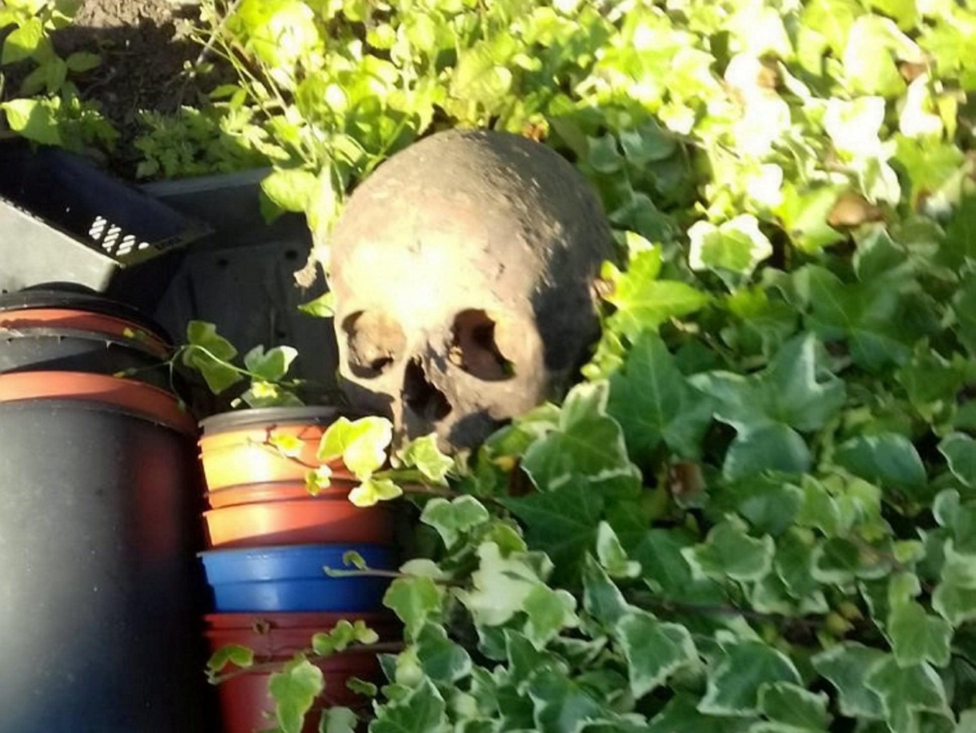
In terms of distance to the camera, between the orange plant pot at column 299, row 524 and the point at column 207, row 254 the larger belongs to the point at column 207, row 254.
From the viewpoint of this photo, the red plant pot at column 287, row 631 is 32.4 in away.
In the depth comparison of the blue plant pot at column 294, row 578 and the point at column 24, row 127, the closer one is the blue plant pot at column 294, row 578.
